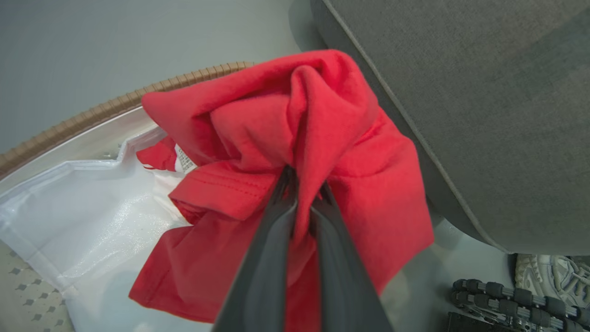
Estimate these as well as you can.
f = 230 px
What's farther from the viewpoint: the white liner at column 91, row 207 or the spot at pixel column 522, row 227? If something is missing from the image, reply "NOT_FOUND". spot at pixel column 522, row 227
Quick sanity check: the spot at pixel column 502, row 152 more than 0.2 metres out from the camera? Yes.
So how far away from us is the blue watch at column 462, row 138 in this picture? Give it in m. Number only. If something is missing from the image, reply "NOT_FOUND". NOT_FOUND
